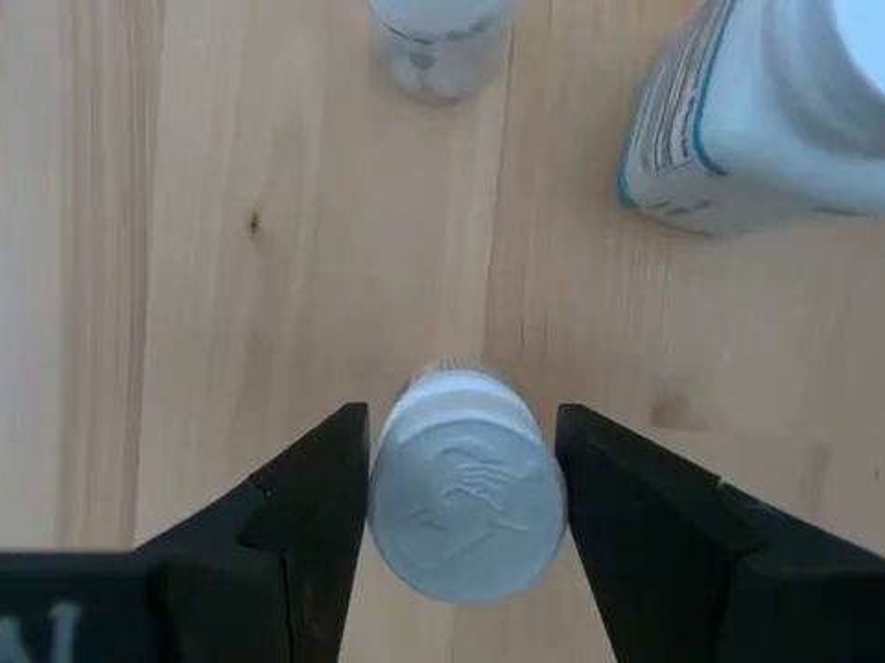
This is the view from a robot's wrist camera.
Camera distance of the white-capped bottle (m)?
It's 0.092 metres away.
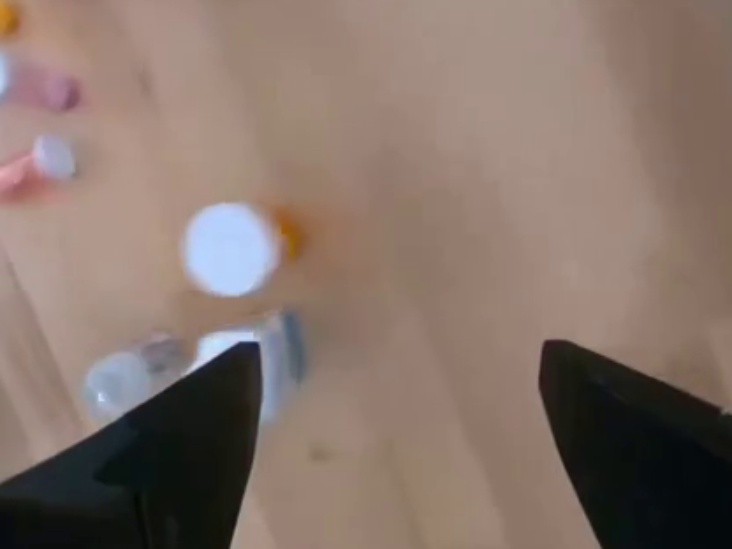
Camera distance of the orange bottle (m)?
It's 0.270 metres away.
